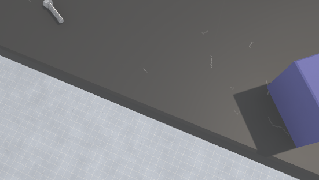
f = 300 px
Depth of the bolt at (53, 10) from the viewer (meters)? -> 0.221 meters.
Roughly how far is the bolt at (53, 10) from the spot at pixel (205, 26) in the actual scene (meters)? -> 0.116 meters.
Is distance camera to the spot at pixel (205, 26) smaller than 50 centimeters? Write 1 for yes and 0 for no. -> 1
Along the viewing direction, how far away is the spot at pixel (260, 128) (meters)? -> 0.199 meters.
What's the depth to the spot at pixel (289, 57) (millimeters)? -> 214 millimeters.
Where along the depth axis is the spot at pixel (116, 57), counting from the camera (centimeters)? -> 21.4 centimeters.
